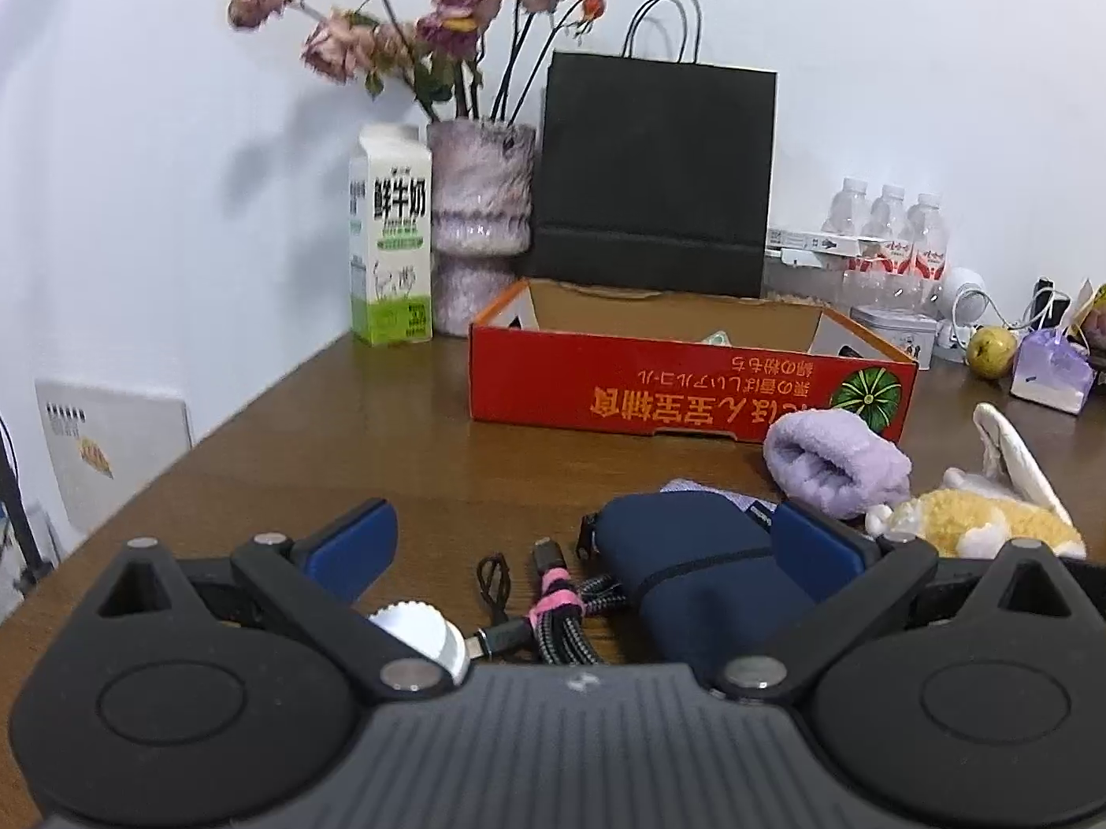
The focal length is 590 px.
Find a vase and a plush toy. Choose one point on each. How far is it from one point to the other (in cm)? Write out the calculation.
Vase: at (480, 183), depth ≈ 58.8 cm
Plush toy: at (1001, 502), depth ≈ 19.3 cm
Gap across the image ≈ 37.2 cm
Depth gap = 58.8 - 19.3 = 39.5 cm
Straight-line distance = √(gap across the image² + depth gap²) = √(37.2² + 39.5²) = 54.3 cm
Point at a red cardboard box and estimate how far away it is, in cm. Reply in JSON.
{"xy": [572, 357], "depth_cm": 39.0}
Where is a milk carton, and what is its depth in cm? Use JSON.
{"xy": [392, 165], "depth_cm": 54.9}
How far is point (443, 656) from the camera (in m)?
0.17
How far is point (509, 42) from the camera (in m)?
0.66
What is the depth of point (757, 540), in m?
0.22
